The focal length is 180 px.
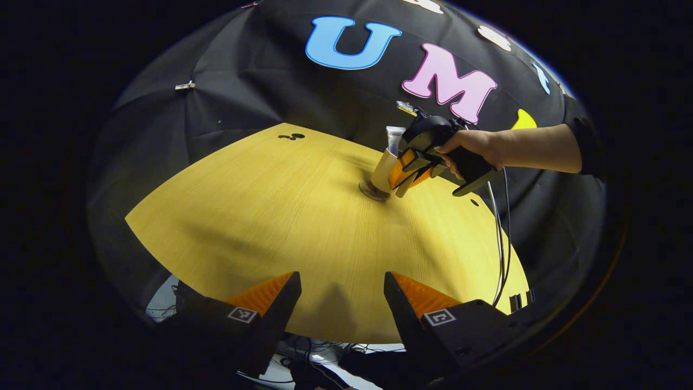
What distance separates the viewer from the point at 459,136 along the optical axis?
209mm

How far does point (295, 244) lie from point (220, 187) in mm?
207

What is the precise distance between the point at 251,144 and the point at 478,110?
84.7cm

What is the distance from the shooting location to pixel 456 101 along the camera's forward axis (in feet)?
1.501

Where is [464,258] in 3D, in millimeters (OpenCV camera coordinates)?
(289, 164, 332)

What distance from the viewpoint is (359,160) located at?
1.899 ft

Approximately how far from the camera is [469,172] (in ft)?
0.698

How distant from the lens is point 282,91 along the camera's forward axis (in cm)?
52.6

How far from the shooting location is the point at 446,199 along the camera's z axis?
583 mm

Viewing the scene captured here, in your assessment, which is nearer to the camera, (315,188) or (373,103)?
(315,188)

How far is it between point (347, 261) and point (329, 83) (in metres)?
0.645

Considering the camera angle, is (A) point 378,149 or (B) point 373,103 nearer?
(B) point 373,103

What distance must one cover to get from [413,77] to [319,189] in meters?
0.555

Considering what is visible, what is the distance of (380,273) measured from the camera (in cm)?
25.1

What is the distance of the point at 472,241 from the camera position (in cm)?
41.4

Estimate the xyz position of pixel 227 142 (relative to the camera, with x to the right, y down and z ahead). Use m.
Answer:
(-0.489, -0.264, 0.553)

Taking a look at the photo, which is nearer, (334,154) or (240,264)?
(240,264)
